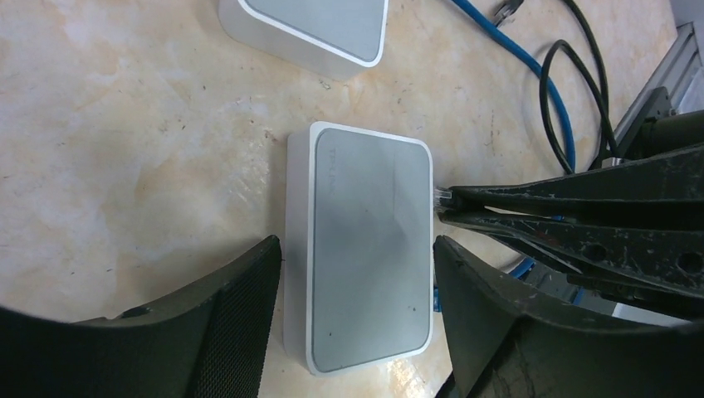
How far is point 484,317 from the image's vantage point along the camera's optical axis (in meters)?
0.090

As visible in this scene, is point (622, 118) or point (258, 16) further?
point (622, 118)

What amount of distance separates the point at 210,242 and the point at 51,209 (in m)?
0.050

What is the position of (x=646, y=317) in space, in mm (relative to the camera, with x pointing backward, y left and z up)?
(-304, -247, -102)

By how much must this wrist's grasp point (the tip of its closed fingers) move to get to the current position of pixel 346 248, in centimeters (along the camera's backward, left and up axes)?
(0.0, 0.5, -0.1)

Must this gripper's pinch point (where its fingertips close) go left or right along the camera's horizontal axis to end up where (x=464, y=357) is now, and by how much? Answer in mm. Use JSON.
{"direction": "right", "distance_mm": 32}

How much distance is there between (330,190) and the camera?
0.146 m

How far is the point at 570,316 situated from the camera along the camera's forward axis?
2.74 inches

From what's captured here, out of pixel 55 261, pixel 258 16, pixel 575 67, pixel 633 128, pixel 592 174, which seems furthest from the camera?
pixel 633 128

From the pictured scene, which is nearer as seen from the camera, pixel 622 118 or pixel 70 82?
pixel 70 82

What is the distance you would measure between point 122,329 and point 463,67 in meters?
0.235

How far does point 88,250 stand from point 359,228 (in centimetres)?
9.7

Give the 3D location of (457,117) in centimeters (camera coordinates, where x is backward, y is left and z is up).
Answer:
(-22.7, -6.3, 5.2)

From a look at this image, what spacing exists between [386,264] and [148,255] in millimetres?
94

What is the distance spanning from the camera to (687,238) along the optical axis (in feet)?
0.413

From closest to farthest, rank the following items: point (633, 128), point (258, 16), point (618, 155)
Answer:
1. point (258, 16)
2. point (618, 155)
3. point (633, 128)

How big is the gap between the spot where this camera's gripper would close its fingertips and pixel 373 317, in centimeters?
3.3

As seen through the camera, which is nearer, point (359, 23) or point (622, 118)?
point (359, 23)

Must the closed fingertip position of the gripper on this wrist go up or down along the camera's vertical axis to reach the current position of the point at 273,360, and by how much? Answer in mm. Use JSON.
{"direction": "down", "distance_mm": 49}

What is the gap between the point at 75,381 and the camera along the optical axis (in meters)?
0.044

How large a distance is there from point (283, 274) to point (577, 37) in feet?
1.138

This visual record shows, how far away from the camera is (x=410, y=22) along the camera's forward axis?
20.8 cm

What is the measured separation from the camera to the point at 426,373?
0.201 m

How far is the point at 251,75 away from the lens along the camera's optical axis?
152mm

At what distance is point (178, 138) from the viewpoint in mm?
135

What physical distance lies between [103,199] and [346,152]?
8.9cm

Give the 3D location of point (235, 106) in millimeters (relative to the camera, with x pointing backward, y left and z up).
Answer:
(-148, 50, 38)
